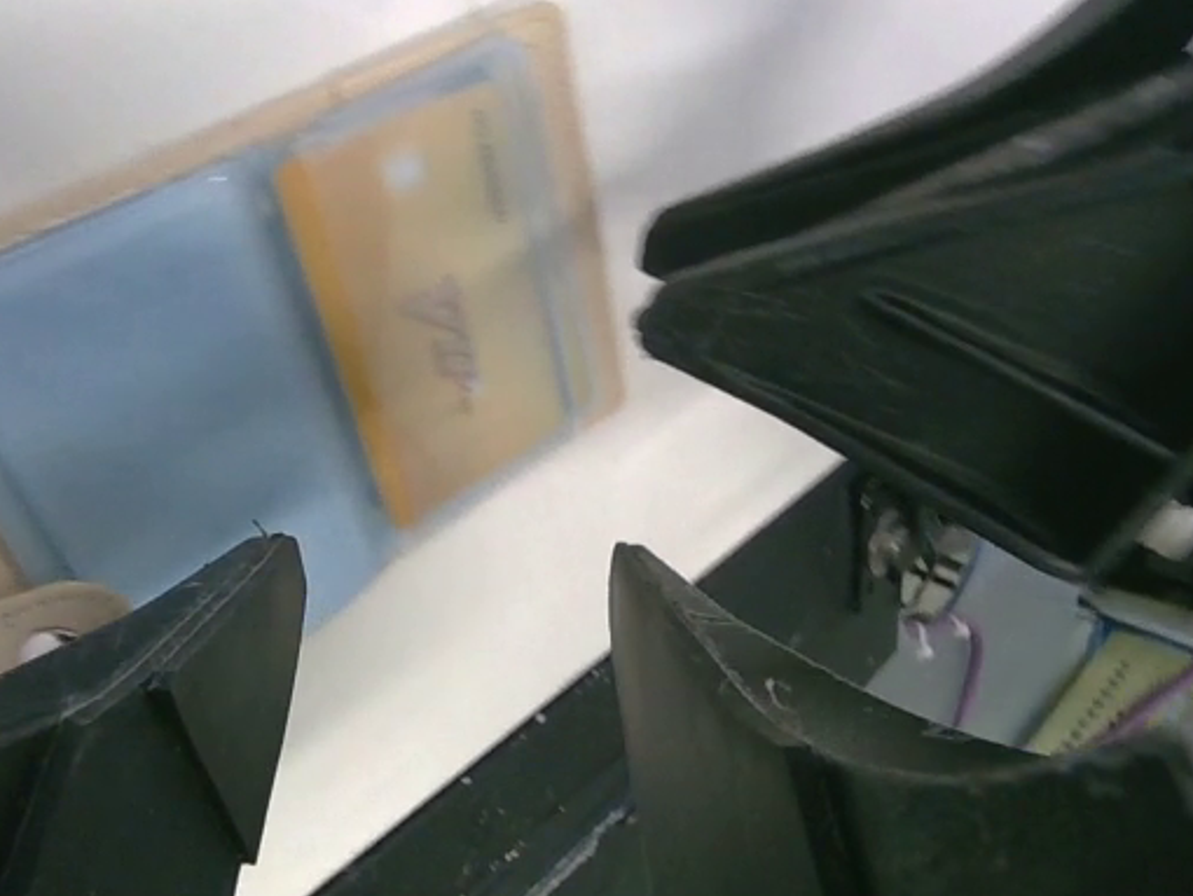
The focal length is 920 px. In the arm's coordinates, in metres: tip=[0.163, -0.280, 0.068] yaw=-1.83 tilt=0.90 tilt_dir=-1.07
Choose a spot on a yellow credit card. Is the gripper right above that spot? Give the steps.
Yellow credit card: pixel (410, 232)
Going straight down, the gripper lands at: (297, 476)
Error right in the image ≈ 0.028 m
Error up in the image ≈ 0.046 m
Image right, in the arm's axes = (cos(yaw), sin(yaw)) = (cos(-1.83), sin(-1.83)) = (-0.256, -0.967)
Image up, in the arm's axes = (-sin(yaw), cos(yaw)) = (0.967, -0.256)
Move = error right * image right + error up * image up = 0.028 * (-0.256, -0.967) + 0.046 * (0.967, -0.256) = (0.037, -0.039) m
New position = tip + move = (0.163, -0.280) + (0.037, -0.039) = (0.200, -0.319) m
Distance to move = sqrt(0.037^2 + (-0.039)^2) = 0.054 m
Lined up (within 0.02 m)? 0.054 >= 0.02, so no
